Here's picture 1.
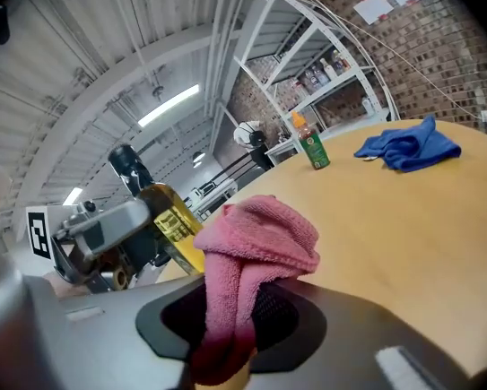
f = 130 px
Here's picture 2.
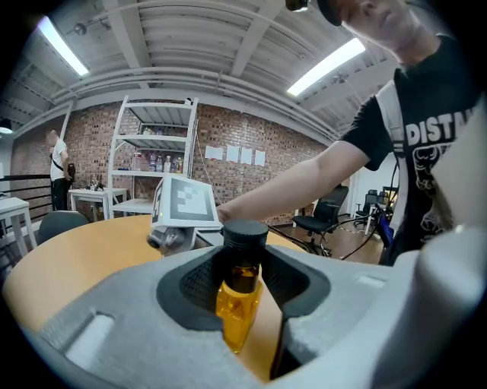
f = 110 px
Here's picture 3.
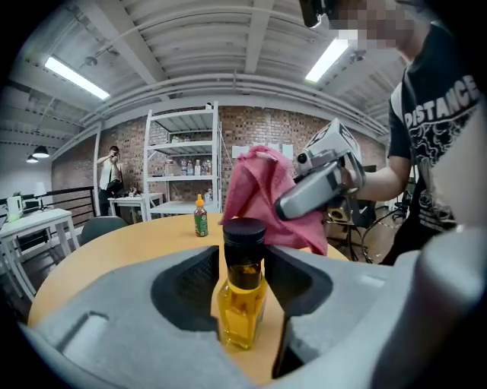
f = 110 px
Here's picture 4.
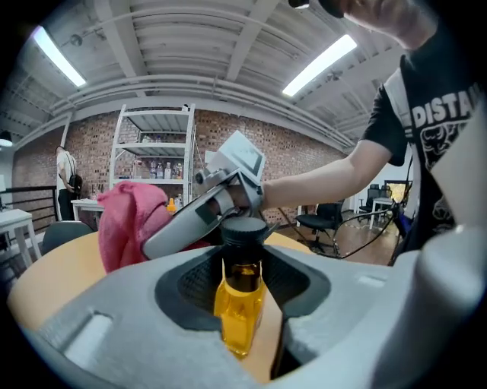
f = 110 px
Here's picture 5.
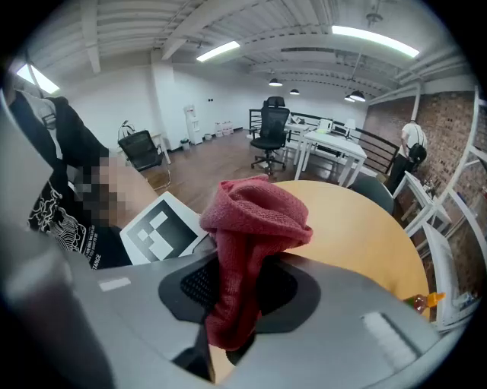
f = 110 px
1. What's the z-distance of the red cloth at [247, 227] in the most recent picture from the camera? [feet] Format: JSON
{"answer_ft": 0.2}
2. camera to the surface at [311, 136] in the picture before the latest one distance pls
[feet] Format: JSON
{"answer_ft": 8.9}
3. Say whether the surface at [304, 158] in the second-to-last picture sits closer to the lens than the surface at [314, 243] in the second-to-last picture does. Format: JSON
{"answer": false}
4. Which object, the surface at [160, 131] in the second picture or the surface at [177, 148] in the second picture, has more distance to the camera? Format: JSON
{"answer": "surface at [177, 148] in the second picture"}
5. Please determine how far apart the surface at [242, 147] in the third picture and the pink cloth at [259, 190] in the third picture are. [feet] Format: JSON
{"answer_ft": 6.5}
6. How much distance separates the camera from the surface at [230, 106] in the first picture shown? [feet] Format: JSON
{"answer_ft": 10.7}
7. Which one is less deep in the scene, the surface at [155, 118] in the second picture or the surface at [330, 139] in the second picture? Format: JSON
{"answer": "surface at [155, 118] in the second picture"}
